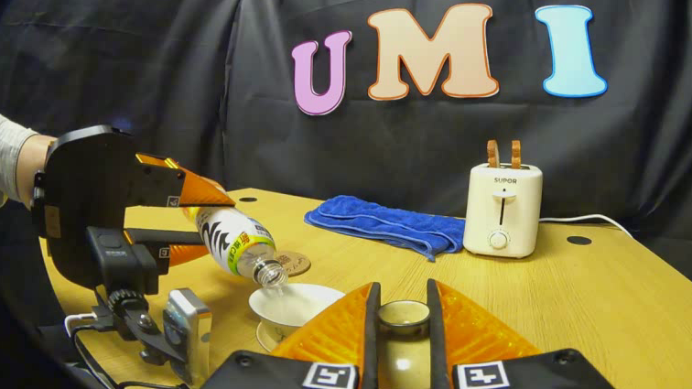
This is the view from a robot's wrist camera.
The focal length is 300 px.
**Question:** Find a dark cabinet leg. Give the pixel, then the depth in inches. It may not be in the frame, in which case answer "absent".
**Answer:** absent

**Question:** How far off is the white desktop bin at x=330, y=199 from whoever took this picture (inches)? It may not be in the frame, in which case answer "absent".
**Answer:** absent

**Question:** Verify: the surface at x=364, y=234 has smaller depth from the camera than the toaster at x=502, y=210. (yes/no)
It may not be in the frame, in which case answer "absent".
**Answer:** No.

**Question:** For this image, determine the depth of the surface at x=437, y=114. Report lengths in inches.
**Answer:** 29.2 inches.

**Question:** What's the z-distance of the folded blue towel at x=387, y=225 from the camera (inches)? It may not be in the frame, in which case answer "absent".
**Answer:** 22.5 inches.

